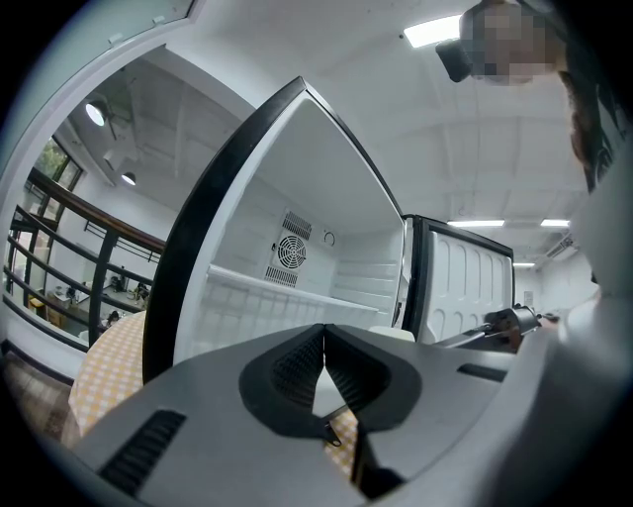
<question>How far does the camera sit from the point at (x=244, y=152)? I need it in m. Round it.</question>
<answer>0.10</answer>
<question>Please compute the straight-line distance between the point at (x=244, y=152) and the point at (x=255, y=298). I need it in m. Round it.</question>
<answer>0.29</answer>
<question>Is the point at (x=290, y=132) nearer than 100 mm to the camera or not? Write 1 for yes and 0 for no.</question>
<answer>0</answer>
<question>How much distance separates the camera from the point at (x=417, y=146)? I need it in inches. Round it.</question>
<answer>71</answer>
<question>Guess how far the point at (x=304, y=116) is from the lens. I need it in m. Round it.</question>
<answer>0.17</answer>
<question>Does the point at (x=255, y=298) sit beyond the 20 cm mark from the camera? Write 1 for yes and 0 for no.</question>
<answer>1</answer>
